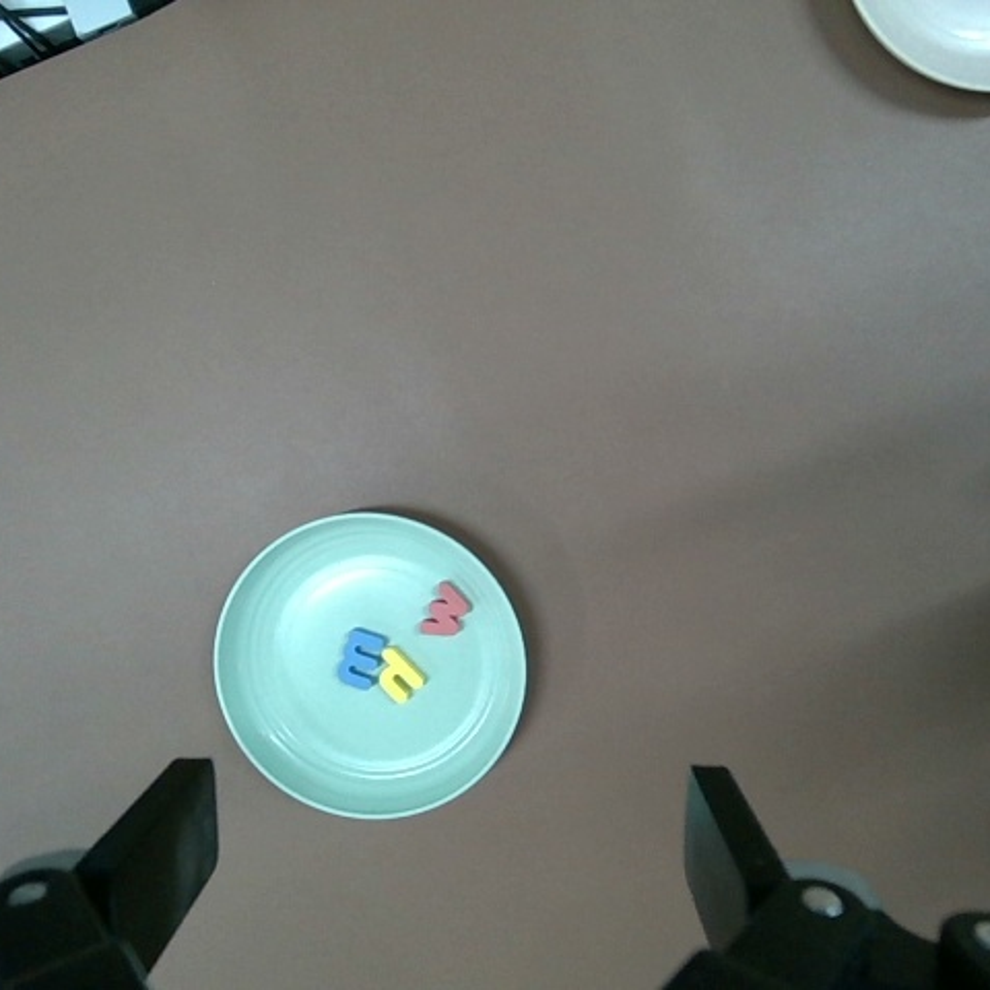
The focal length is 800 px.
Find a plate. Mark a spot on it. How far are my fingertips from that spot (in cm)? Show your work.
Where the fingertips would meet: at (453, 805), depth: about 16.4 cm
Plate: at (370, 644), depth: about 51.8 cm
Ahead = object depth - fingertip depth = 51.8 - 16.4 = 35.4 cm
Right of the fingertips: about -7.6 cm
Down from the fingertips: about 2.9 cm
Total distance = sqrt(ahead^2 + right^2 + down^2) = sqrt(35.4^2 + (-7.6)^2 + 2.9^2) = 36.3 cm
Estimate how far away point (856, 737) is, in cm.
52.1
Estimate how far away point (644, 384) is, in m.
0.505
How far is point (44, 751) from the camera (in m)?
0.547
